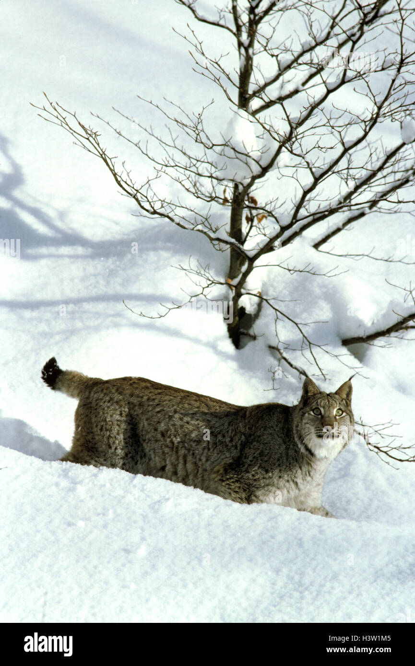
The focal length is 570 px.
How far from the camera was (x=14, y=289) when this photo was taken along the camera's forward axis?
20.8 ft

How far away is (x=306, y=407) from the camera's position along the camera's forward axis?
425cm

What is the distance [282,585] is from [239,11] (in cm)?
595

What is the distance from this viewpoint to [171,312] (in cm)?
629

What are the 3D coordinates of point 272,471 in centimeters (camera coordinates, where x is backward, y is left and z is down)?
(-416, -47, 101)

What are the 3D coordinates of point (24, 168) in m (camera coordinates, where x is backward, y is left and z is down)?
(-7.46, 2.39, -2.15)

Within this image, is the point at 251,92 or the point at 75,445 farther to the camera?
the point at 251,92

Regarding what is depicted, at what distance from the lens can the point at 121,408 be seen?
4492 millimetres

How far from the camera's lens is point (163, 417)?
14.7ft

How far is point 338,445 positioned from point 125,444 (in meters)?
1.62

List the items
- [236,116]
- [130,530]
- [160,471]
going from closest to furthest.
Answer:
1. [130,530]
2. [160,471]
3. [236,116]

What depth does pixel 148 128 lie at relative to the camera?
805 cm

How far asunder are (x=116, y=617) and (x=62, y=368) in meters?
3.15

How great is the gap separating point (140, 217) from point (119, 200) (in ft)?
1.54

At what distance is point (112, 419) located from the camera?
4.44 meters

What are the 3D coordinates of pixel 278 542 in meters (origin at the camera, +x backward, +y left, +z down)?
(-3.45, -0.43, 1.27)

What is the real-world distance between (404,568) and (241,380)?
3128 millimetres

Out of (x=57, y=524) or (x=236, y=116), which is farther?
(x=236, y=116)

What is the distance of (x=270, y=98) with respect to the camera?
5770 mm

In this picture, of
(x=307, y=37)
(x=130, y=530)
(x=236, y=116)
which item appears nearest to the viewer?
(x=130, y=530)

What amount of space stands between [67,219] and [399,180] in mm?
3860

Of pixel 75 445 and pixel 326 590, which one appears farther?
pixel 75 445

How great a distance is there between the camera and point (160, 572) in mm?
3059
